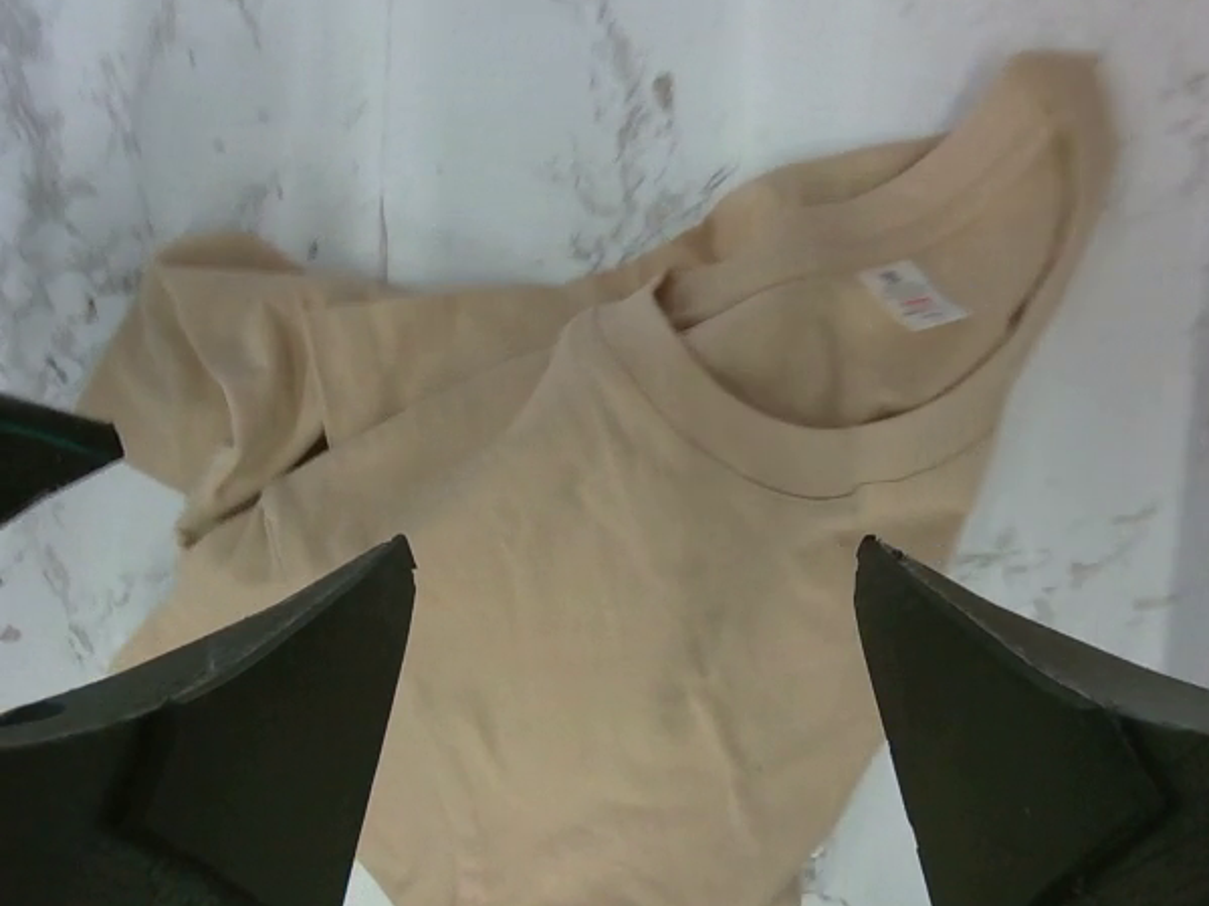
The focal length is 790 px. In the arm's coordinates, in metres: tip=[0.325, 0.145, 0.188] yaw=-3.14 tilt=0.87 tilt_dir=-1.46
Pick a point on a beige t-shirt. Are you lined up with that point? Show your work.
Beige t-shirt: pixel (634, 721)
Where the gripper would land if lowered straight down: (679, 513)
Error right in the image: about -0.018 m
Error up in the image: about -0.075 m
Image right, in the arm's axes = (cos(yaw), sin(yaw)) = (cos(-3.14), sin(-3.14)) = (-1.000, -0.002)
Image up, in the arm's axes = (-sin(yaw), cos(yaw)) = (0.002, -1.000)
Move = error right * image right + error up * image up = -0.018 * (-1.000, -0.002) + (-0.075) * (0.002, -1.000) = (0.018, 0.075) m
Target = tip + move = (0.325, 0.145) + (0.018, 0.075) = (0.343, 0.220) m
Distance to move = sqrt(0.018^2 + 0.075^2) = 0.077 m
Lined up (within 0.02 m)? 0.077 >= 0.02, so no
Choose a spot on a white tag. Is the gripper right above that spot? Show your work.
White tag: pixel (899, 287)
Where the gripper would land if lowered straight down: (679, 513)
Error right in the image: about 0.073 m
Error up in the image: about 0.075 m
Image right, in the arm's axes = (cos(yaw), sin(yaw)) = (cos(-3.14), sin(-3.14)) = (-1.000, -0.002)
Image up, in the arm's axes = (-sin(yaw), cos(yaw)) = (0.002, -1.000)
Move = error right * image right + error up * image up = 0.073 * (-1.000, -0.002) + 0.075 * (0.002, -1.000) = (-0.073, -0.075) m
Target = tip + move = (0.325, 0.145) + (-0.073, -0.075) = (0.252, 0.070) m
Distance to move = sqrt((-0.073)^2 + (-0.075)^2) = 0.105 m
Lined up (within 0.02 m)? 0.105 >= 0.02, so no
